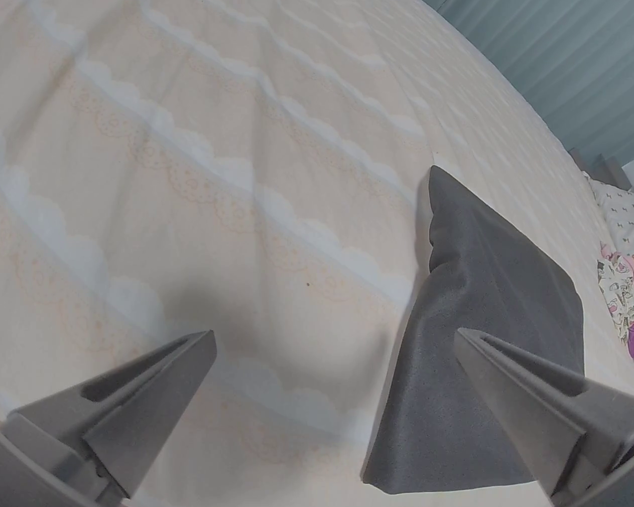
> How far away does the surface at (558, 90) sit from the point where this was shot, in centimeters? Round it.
95
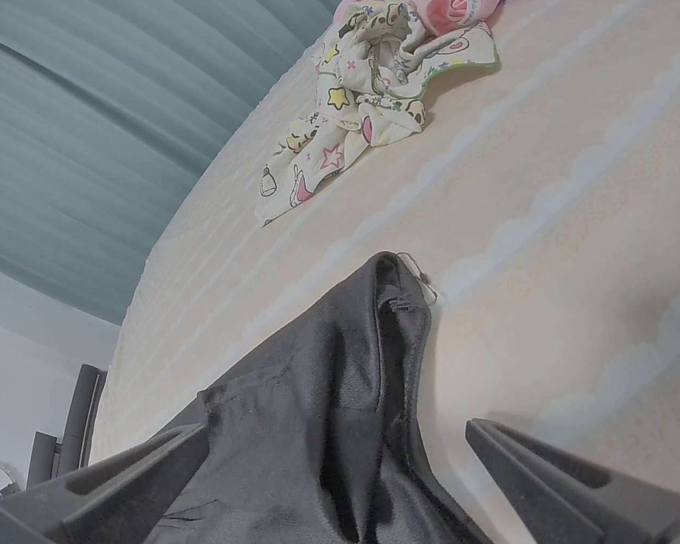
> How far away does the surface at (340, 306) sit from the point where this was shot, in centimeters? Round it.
15
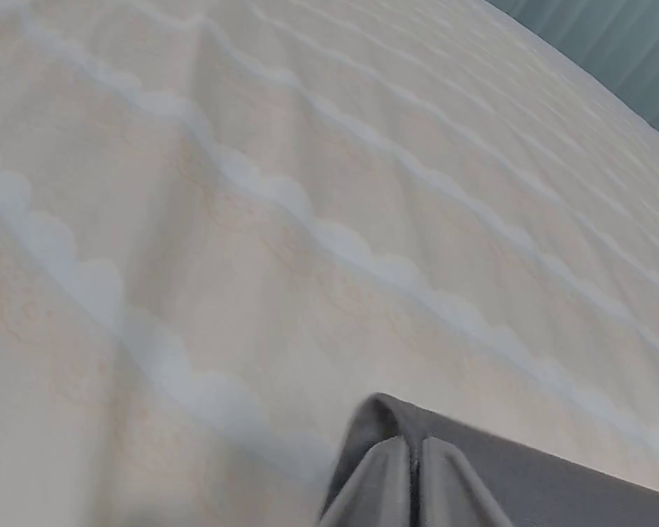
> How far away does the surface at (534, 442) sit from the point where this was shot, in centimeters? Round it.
11
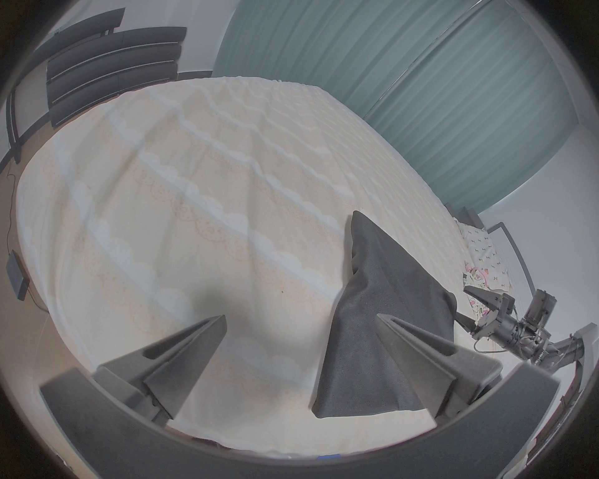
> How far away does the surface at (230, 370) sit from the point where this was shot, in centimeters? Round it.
8
